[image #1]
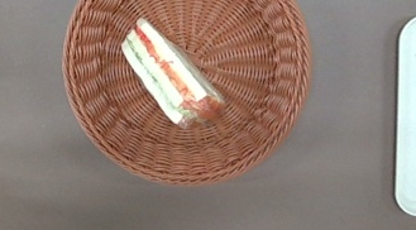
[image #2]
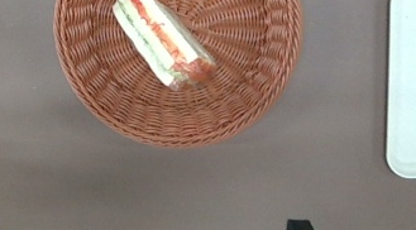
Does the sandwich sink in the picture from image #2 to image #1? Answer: yes
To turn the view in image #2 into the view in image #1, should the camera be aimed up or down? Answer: up
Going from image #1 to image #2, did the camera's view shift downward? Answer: yes
